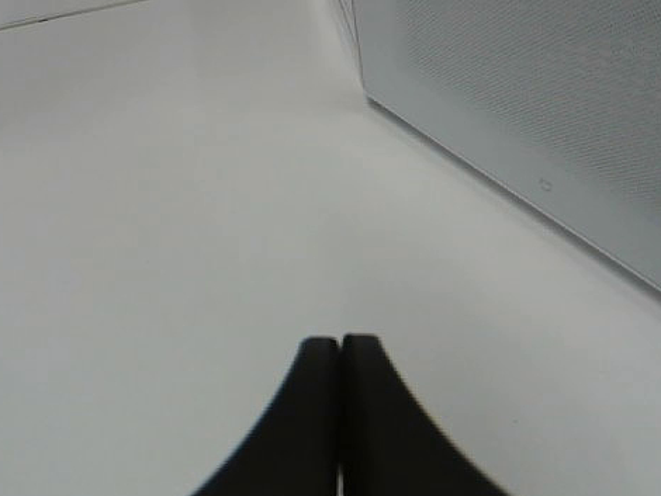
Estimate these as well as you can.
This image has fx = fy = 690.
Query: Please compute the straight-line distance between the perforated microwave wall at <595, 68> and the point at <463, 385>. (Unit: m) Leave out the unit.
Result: 0.181
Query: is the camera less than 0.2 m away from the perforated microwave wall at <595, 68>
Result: No.
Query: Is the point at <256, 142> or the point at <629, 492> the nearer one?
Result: point at <629, 492>
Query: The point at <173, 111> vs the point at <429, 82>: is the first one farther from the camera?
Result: Yes.
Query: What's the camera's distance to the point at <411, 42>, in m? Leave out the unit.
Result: 0.444
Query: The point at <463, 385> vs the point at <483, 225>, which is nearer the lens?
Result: point at <463, 385>
